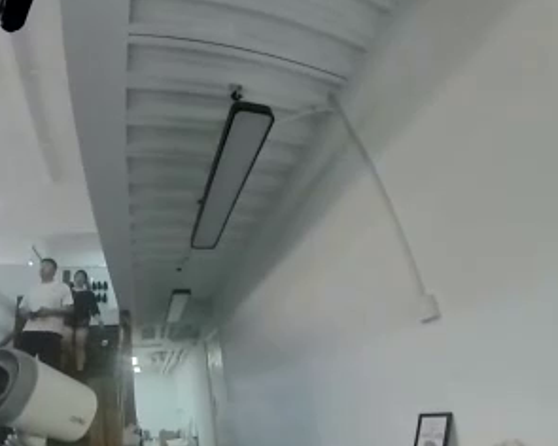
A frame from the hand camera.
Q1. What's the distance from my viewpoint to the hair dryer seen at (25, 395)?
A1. 0.14 meters.

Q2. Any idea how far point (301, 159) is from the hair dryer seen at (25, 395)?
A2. 2.08 meters.

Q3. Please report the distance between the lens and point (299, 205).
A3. 2.09 meters.

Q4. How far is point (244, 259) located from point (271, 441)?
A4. 1.83 meters.

